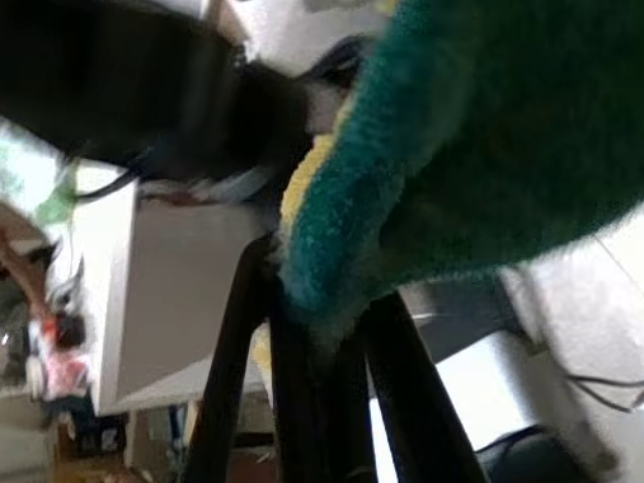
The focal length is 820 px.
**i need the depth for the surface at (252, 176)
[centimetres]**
44.2 cm

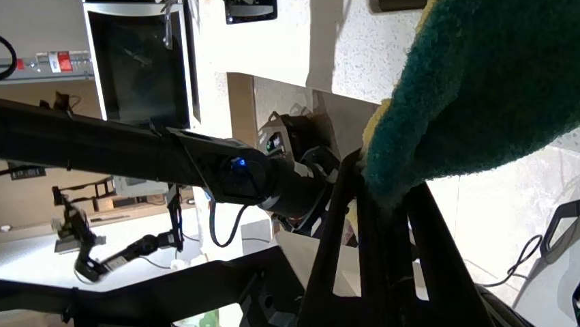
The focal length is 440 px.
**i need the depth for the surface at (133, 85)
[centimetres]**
141.4 cm

